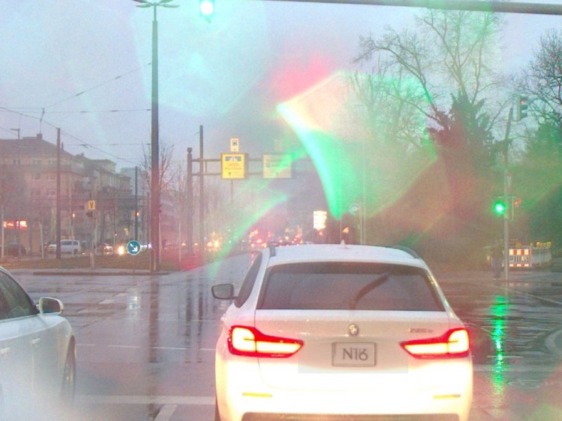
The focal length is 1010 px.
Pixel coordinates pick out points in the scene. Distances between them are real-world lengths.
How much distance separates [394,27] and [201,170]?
63118 millimetres

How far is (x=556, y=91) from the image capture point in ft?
54.3

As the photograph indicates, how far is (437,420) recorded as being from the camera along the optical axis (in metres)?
6.42

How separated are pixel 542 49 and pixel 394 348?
11.3 metres

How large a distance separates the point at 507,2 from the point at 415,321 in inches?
445

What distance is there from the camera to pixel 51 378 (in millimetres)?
7649

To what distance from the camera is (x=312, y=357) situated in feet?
21.0

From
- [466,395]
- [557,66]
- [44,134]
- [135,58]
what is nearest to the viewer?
[466,395]

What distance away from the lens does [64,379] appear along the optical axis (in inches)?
323

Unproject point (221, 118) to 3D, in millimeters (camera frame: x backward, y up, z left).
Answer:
(-69184, 5976, 4066)

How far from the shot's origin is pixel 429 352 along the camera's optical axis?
6455 millimetres

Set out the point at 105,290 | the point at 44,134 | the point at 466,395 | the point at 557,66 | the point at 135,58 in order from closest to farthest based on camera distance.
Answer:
the point at 466,395 → the point at 557,66 → the point at 105,290 → the point at 44,134 → the point at 135,58

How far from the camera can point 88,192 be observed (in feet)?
160

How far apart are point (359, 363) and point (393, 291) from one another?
49cm

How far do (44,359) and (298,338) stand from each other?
2.09 metres

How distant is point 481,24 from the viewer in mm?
16662

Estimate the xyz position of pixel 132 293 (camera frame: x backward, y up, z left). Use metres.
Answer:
(-44.70, -3.49, 6.53)

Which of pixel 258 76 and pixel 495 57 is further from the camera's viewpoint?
pixel 258 76

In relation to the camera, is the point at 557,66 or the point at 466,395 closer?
the point at 466,395

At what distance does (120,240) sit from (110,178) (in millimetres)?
2583

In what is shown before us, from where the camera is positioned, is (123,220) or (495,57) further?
(123,220)

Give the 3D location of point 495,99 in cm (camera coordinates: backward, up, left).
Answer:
(-1680, 176, -356)

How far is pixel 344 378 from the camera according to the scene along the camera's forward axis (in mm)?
6402
